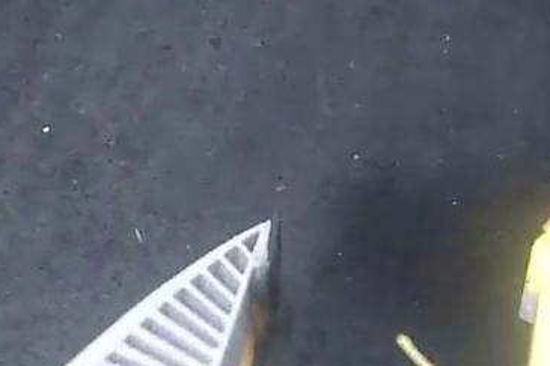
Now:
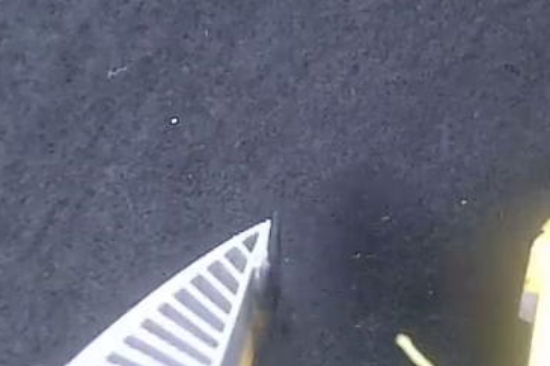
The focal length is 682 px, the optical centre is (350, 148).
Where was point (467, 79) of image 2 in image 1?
[335, 30]
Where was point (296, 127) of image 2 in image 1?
[171, 113]
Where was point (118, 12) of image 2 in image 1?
out of view
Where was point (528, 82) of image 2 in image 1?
[398, 21]
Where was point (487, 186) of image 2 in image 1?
[377, 135]
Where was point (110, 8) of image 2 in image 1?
out of view
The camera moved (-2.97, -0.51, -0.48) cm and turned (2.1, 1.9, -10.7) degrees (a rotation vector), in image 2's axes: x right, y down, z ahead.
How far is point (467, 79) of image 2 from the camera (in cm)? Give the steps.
In image 1: (335, 30)
Lens distortion: small
Without the rotation = (335, 30) rotated by (-2.1, -1.9, 10.7) degrees = (332, 53)
Parallax in x = 332 - 467 = -135 px
Pixels from centre = 332 - 350 = -18 px
Depth = (focal length · move right - pixels from centre · move ahead) / parallax = (682 · (-2.97) - (-18) · (-0.48)) / (-135) = (-2025.54 - 8.64) / (-135) = -2034.18 / (-135) = 15.1 cm
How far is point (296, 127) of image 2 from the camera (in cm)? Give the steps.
In image 1: (171, 113)
Lens distortion: small
Without the rotation = (171, 113) rotated by (-2.1, -1.9, 10.7) degrees = (155, 103)
Parallax in x = 155 - 296 = -141 px
Pixels from centre = 155 - 350 = -195 px
Depth = (focal length · move right - pixels from centre · move ahead) / parallax = (682 · (-2.97) - (-195) · (-0.48)) / (-141) = (-2025.54 - 93.6) / (-141) = -2119.14 / (-141) = 15.0 cm
